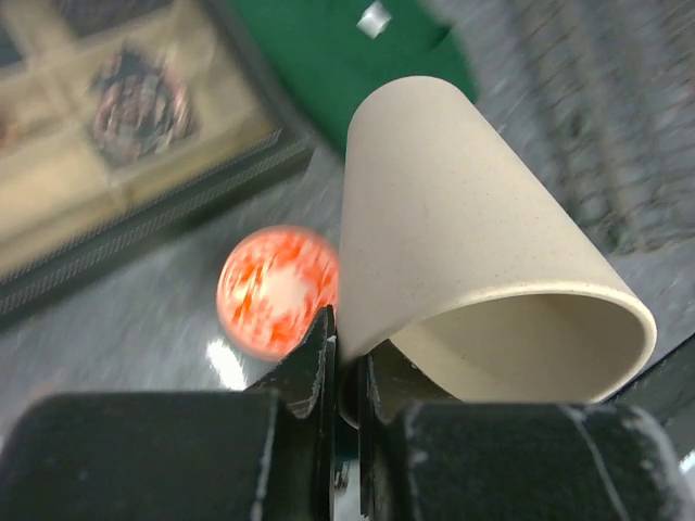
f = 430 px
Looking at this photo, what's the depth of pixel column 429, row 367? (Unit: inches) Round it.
6 inches
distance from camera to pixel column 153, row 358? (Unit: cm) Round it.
41 centimetres
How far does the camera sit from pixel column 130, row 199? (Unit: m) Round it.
0.35 metres
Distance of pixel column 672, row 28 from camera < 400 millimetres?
no
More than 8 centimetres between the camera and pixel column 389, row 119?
yes
